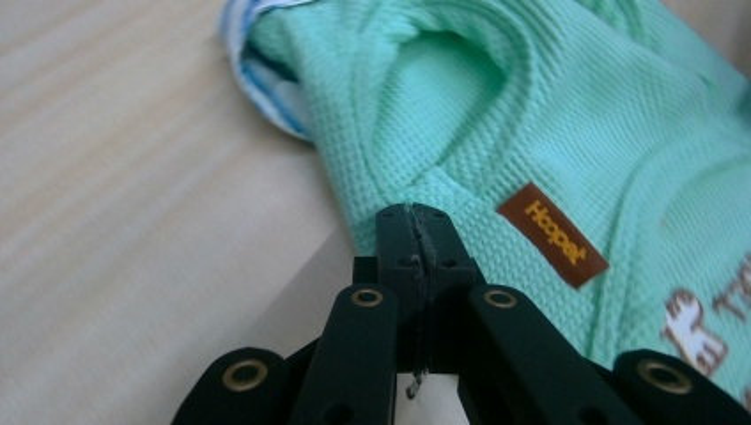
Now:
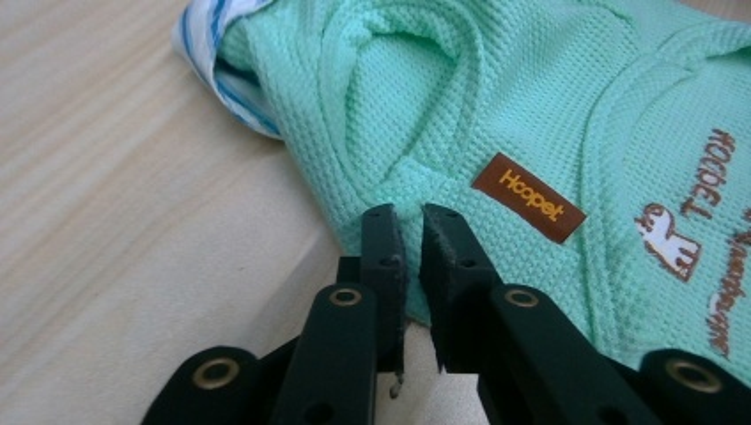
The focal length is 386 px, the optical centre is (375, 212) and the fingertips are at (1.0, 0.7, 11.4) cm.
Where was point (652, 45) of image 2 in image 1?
[719, 113]
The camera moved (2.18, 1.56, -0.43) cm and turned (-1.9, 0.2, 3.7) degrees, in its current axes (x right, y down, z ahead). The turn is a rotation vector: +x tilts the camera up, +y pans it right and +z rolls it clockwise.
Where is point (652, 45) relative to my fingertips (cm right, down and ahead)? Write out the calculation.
Match in image 1: (719, 113)
Lens distortion: small
Corrected for the turn = (719, 113) rotated by (1.9, -0.2, -3.7) degrees = (712, 77)
Disparity in x = 712 - 652 = 60 px
Pixels from centre = 712 - 375 = 337 px
Depth = (focal length × move right - pixels from centre × move ahead) / disparity = (386 × 2.18 - 337 × (-0.43)) / 60 = (841.48 - (-144.91)) / 60 = 986.39 / 60 = 16.4 cm
Right of the camera ≈ 11.9 cm
Down from the camera ≈ -7.2 cm
From the fingertips = (right, down, depth) - fingertips = (11.9, -7.2, 16.4) - (1.0, 0.7, 11.4) = (10.9, -7.9, 5.0) cm
Between the fingers? no
